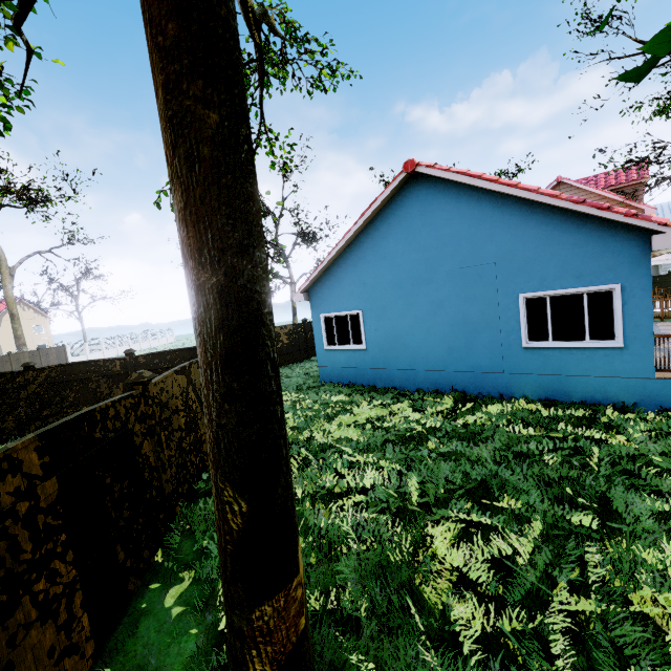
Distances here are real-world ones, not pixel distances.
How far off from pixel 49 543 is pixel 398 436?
627cm

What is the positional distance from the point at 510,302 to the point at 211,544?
8.47m

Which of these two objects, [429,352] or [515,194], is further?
[429,352]

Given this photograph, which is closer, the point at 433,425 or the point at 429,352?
the point at 433,425

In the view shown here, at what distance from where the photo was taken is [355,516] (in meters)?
4.82

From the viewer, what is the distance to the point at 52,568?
2.98m

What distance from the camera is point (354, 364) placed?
492 inches

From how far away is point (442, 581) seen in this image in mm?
3600

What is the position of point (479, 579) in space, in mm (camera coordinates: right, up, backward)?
(1558, -2634, -3625)

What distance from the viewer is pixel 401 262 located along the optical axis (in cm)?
1066

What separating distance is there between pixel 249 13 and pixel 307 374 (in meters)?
12.3

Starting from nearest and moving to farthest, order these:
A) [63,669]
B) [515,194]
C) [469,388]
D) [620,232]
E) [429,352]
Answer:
[63,669] < [620,232] < [515,194] < [469,388] < [429,352]

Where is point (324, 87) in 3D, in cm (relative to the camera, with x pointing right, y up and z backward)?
(-28, 637, -862)

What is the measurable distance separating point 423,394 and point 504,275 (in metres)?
4.44

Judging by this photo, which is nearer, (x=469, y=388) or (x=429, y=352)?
(x=469, y=388)

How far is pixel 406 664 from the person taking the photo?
2828 mm

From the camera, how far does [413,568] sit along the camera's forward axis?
369 cm

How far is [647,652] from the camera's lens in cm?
294

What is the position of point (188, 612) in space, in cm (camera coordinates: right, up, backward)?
(-164, -309, -373)

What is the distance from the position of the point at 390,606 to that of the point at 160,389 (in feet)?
14.5

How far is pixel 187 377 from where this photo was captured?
6680 mm

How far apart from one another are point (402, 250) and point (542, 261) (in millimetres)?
3888

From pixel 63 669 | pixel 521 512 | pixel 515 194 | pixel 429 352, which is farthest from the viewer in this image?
pixel 429 352
